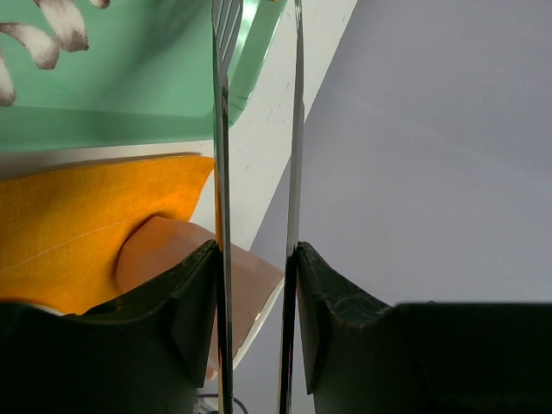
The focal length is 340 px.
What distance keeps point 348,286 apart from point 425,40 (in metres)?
0.600

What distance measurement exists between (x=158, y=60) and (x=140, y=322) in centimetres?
17.0

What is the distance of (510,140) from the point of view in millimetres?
545

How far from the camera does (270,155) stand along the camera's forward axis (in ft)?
1.590

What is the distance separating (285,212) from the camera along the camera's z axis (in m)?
0.670

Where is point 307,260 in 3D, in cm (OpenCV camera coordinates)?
(1.3, 1.7, 11.5)

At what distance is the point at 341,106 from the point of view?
614mm

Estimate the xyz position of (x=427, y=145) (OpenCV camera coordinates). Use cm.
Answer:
(27.4, -11.3, 58.5)

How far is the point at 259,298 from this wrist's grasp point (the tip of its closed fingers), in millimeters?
79

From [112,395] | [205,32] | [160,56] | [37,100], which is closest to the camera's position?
[112,395]

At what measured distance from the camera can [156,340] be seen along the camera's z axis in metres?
0.067

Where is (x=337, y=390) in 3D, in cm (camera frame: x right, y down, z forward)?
(1.3, 3.5, 6.5)

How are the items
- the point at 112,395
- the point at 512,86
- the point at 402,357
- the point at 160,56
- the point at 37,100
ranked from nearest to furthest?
1. the point at 402,357
2. the point at 112,395
3. the point at 37,100
4. the point at 160,56
5. the point at 512,86

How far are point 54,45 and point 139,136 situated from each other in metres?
0.059

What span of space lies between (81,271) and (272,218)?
482mm

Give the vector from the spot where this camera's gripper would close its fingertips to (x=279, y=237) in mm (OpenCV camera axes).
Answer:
(26, 38, 531)

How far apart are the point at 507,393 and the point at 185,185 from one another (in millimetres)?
270

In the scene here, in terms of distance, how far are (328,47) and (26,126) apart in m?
0.443

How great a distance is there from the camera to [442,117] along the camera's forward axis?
56.9 cm

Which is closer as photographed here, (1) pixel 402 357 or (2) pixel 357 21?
(1) pixel 402 357

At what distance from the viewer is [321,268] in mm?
107

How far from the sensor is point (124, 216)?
0.225 meters

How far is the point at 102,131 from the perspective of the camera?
0.162 m

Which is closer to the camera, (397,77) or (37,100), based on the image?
(37,100)

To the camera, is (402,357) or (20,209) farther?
(20,209)

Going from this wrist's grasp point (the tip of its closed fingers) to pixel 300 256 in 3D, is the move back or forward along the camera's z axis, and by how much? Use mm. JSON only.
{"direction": "back", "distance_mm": 28}

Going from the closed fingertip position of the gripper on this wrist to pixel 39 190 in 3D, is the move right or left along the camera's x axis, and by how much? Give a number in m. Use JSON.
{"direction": "left", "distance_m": 0.099}
